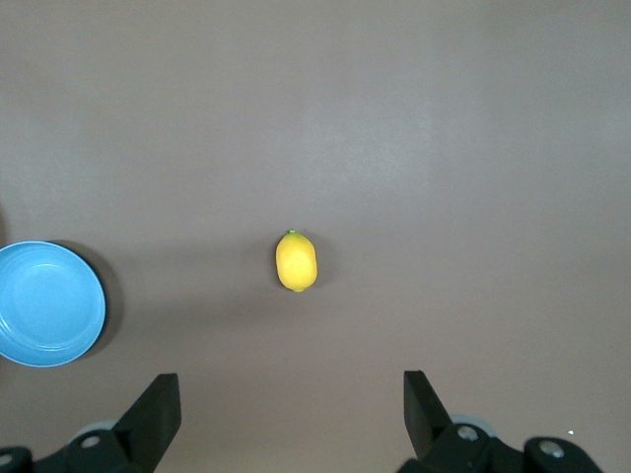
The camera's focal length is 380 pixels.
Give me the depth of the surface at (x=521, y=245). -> ~0.611 m
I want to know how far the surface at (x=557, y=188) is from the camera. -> ~0.601 m
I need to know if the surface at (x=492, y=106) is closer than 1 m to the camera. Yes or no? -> yes
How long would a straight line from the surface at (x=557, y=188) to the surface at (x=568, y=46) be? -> ~0.215 m
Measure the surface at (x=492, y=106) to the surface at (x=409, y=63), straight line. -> ~0.144 m
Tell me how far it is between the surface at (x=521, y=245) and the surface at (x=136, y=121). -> ~0.632 m
